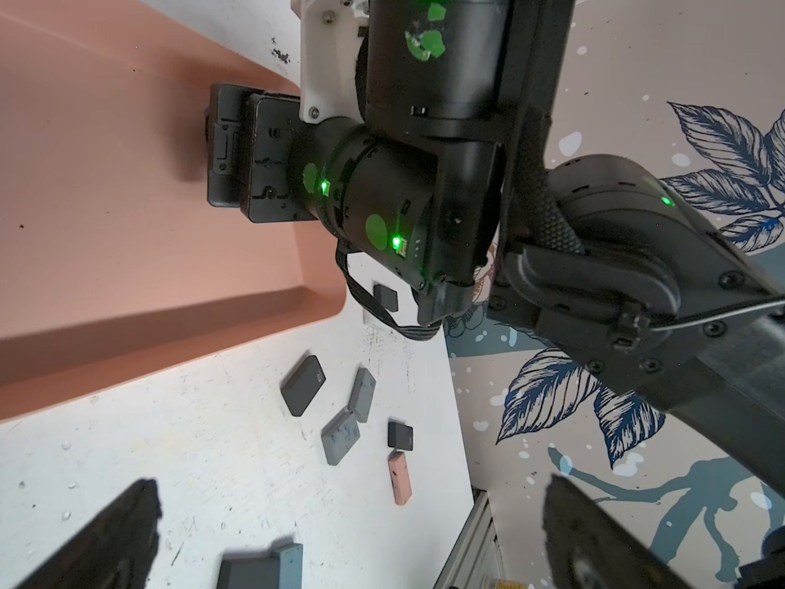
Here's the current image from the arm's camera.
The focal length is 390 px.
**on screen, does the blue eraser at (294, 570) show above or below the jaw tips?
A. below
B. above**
A.

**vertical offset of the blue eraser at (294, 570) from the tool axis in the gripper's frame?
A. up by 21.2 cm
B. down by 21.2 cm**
B.

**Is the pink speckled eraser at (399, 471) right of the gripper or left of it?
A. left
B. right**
B.

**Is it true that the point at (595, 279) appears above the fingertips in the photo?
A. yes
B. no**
A.

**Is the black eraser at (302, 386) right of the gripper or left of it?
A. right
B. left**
B.

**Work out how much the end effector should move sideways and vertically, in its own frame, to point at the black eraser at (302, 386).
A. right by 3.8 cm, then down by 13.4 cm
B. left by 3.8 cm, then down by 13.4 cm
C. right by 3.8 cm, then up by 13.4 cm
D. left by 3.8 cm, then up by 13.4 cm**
B.

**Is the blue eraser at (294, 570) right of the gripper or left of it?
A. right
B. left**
B.

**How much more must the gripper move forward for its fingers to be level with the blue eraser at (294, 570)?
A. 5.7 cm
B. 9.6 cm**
B.

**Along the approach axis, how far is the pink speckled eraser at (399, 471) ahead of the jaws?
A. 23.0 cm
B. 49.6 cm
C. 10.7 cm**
A.

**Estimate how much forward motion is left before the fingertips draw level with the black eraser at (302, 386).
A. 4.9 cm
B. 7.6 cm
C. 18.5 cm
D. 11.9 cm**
C.

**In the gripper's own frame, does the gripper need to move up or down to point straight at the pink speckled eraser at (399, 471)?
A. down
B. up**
A.

